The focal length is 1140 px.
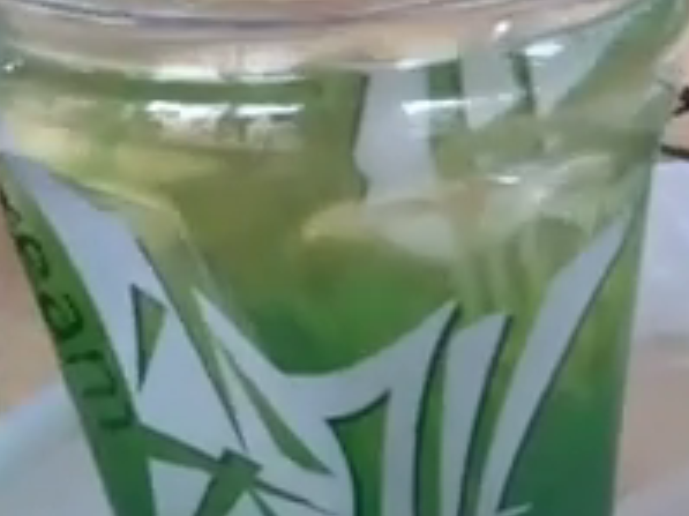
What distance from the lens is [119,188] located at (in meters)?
0.087

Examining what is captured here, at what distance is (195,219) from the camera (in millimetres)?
87

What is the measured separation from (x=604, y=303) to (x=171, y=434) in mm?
41

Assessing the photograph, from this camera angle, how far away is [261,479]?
0.331ft

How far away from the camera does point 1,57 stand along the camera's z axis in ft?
0.294

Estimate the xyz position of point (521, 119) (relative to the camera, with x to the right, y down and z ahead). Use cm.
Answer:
(1.3, -1.0, 8.4)

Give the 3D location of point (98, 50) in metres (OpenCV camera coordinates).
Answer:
(-0.018, -0.015, 0.083)

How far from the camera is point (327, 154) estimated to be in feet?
0.271

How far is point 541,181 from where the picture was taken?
88 millimetres

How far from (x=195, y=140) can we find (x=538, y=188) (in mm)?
26

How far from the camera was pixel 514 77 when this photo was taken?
8.2 centimetres

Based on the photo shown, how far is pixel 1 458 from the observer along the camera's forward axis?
0.490 feet

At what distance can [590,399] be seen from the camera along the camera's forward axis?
10.7 cm

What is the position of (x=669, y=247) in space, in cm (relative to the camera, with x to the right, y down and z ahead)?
(5.4, -0.2, 18.9)
